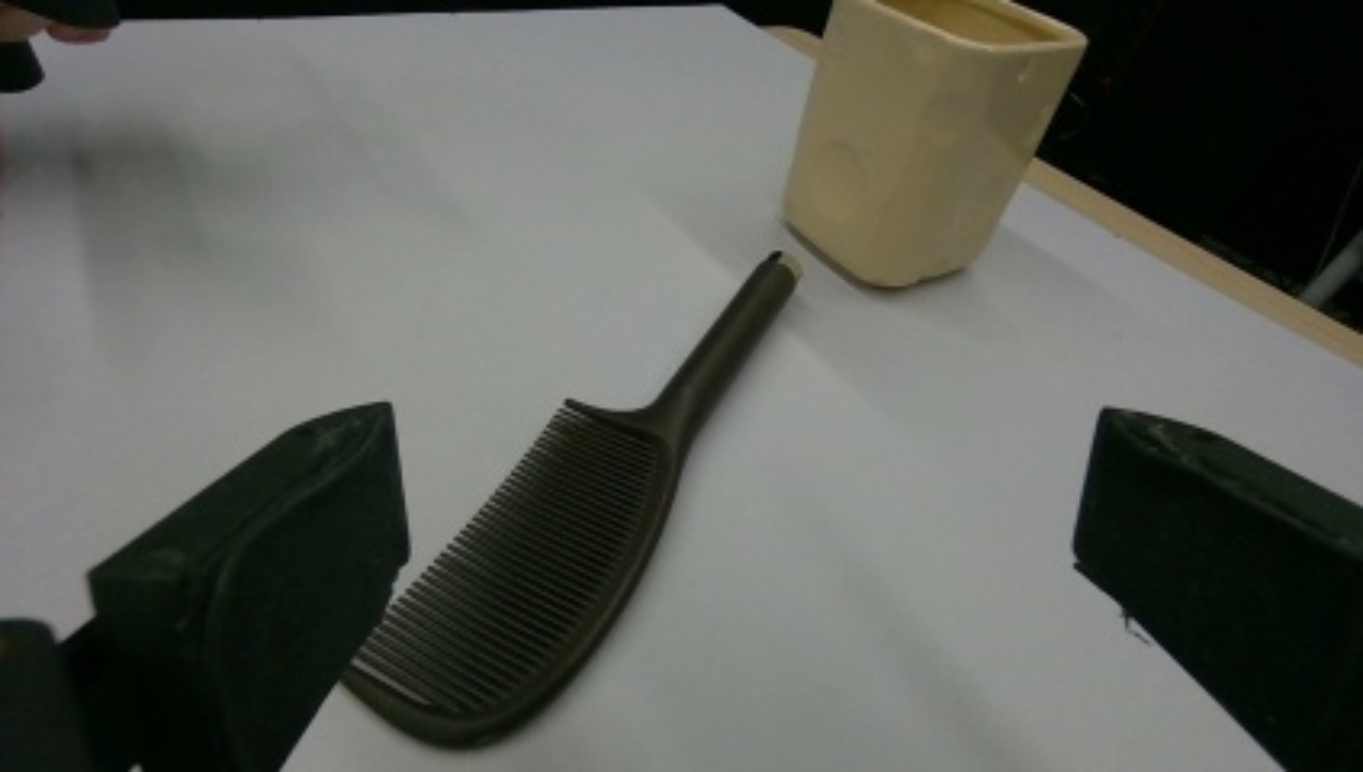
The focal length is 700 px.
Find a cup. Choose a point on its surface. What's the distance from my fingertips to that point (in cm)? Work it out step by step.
Where the fingertips would meet: pixel (735, 426), depth: about 11.2 cm
Cup: pixel (930, 133), depth: about 26.1 cm
Ahead = object depth - fingertip depth = 26.1 - 11.2 = 14.9 cm
Right of the fingertips: about 8.5 cm
Down from the fingertips: about -10.1 cm
Distance = sqrt(ahead^2 + right^2 + down^2) = sqrt(14.9^2 + 8.5^2 + (-10.1)^2) = 19.9 cm
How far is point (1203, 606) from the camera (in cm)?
7.5
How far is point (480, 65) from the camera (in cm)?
45.0
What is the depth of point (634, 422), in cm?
22.4
